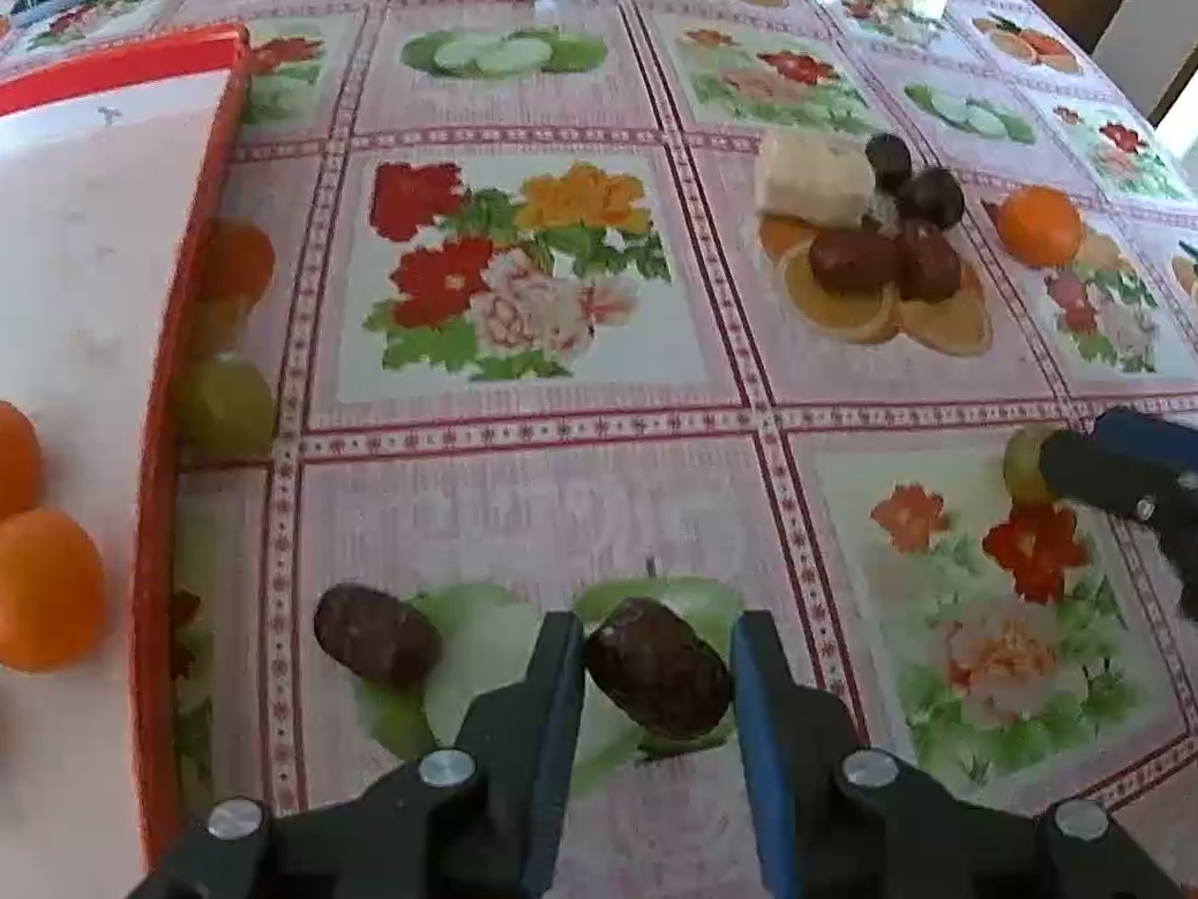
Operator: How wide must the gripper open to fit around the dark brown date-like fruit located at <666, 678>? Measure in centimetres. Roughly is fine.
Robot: Around 2 centimetres.
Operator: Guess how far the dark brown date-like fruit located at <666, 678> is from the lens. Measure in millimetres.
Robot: Around 113 millimetres.
